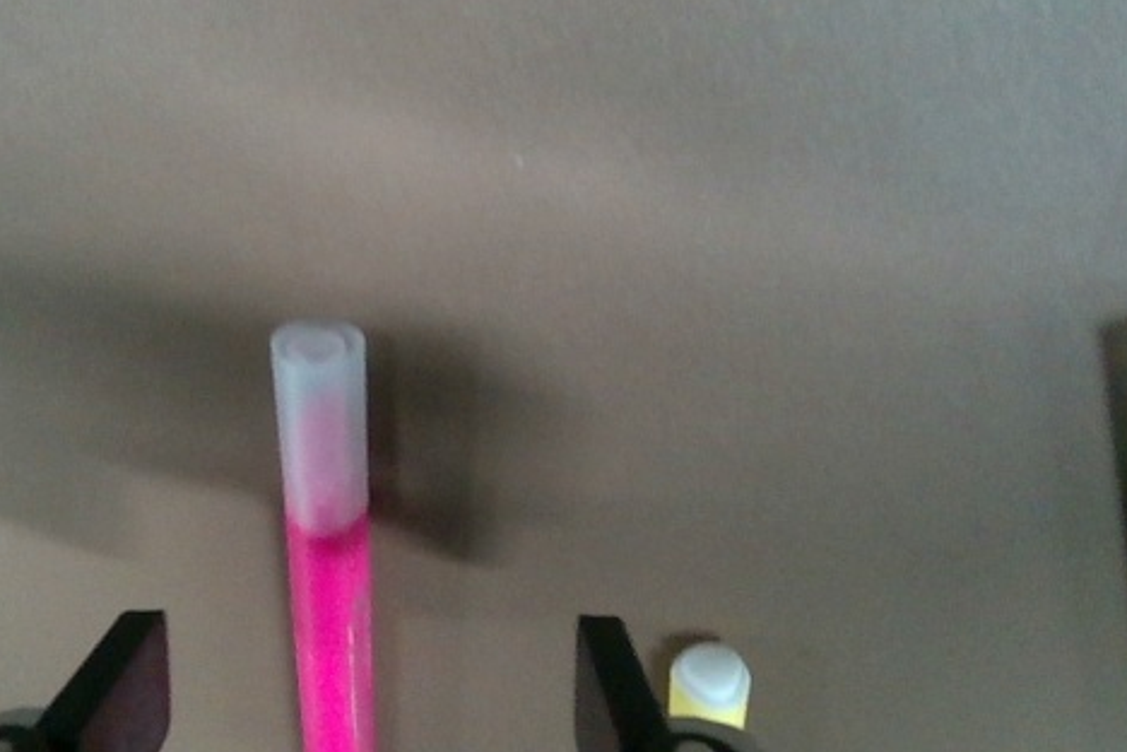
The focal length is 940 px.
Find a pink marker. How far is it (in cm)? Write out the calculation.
Position in the image: (328, 584)
Edge pixels: (288, 581), (372, 579)
Size in the image = √((372 - 288)² + (581 - 579)²) = 84 px
Real size ≈ 1.6 cm
Distance from the camera = focal length · real size / size in the image = 940 · 1.6 / 84 = 17.9 cm
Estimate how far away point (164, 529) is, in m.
0.184
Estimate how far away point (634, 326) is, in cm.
15.5
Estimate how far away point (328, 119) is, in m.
0.139
